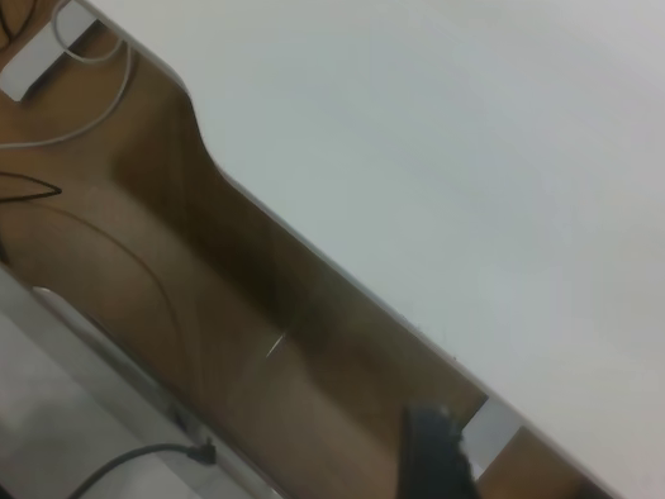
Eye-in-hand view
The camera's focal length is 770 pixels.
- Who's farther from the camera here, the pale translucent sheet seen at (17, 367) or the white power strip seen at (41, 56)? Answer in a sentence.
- Comparing how far the pale translucent sheet seen at (17, 367) and the white power strip seen at (41, 56) are from the camera, the farther is the white power strip.
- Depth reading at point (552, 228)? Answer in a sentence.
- The distance from the camera to point (552, 228) is 15.2 inches.
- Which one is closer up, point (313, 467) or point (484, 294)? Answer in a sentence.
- Of point (313, 467) and point (484, 294), the camera is closer to point (484, 294).
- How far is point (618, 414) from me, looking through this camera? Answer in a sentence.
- From the viewpoint of this photo, point (618, 414) is 14.5 inches away.
